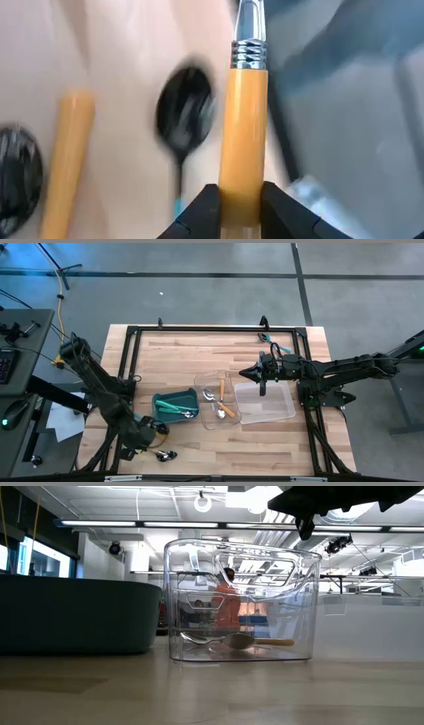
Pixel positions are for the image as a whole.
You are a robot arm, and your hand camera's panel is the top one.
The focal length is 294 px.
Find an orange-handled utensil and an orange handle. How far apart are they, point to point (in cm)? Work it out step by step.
Orange-handled utensil: pixel (246, 117), depth ≈ 9.9 cm
Orange handle: pixel (65, 172), depth ≈ 17.9 cm
Gap across the image ≈ 10.5 cm
Depth gap = 17.9 - 9.9 = 8.0 cm
Straight-line distance = √(gap across the image² + depth gap²) = √(10.5² + 8.0²) = 13.2 cm
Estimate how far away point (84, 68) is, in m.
0.190
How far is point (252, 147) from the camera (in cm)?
10.0
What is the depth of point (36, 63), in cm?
17.9
